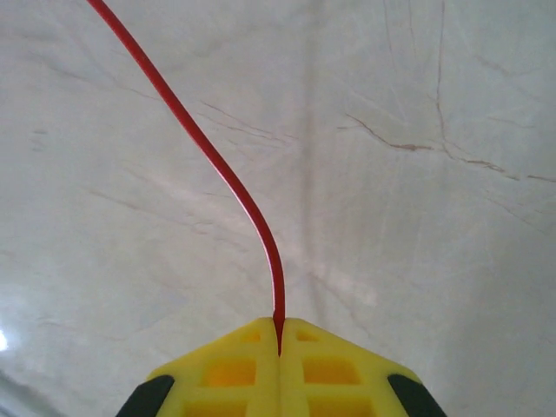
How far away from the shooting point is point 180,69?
0.411ft

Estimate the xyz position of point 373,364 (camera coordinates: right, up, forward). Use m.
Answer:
(0.020, -0.031, 0.067)

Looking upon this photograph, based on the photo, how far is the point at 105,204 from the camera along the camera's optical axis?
153 mm

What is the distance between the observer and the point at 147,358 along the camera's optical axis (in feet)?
0.57

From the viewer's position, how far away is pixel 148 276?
159 mm

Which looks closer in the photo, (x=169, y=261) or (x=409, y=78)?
(x=409, y=78)

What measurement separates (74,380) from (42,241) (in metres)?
0.09

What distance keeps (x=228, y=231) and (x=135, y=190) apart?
45 millimetres

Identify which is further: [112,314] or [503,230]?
[112,314]

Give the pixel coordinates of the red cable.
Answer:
(219, 169)

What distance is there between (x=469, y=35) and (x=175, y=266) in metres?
0.14

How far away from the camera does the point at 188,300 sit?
0.511 ft

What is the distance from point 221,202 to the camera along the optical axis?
137 millimetres

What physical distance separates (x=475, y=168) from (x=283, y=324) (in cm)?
7.7

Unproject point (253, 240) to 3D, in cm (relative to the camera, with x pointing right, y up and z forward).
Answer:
(-0.8, -1.2, 13.7)

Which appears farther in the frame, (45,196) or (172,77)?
(45,196)

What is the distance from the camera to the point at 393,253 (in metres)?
0.12

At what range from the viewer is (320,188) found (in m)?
0.12
